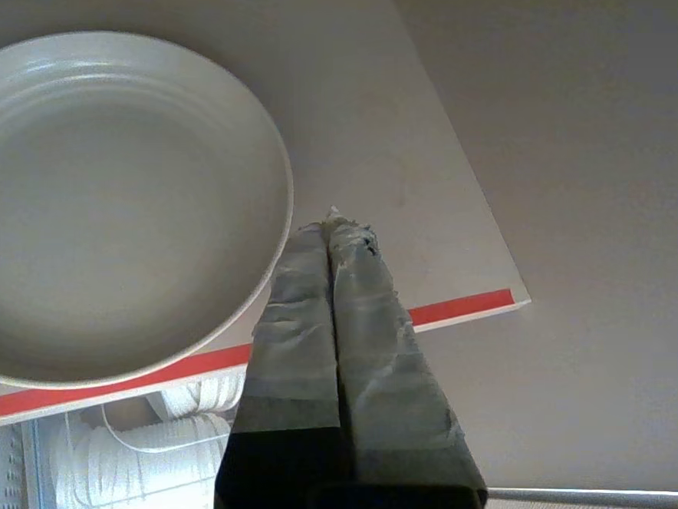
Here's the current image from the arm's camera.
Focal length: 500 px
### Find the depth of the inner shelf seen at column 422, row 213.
Roughly 0.296 meters from the viewpoint.

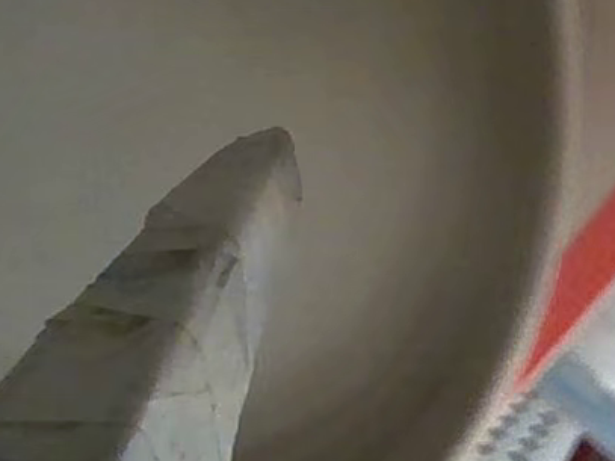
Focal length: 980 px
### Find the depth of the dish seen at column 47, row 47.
Roughly 0.189 meters from the viewpoint.

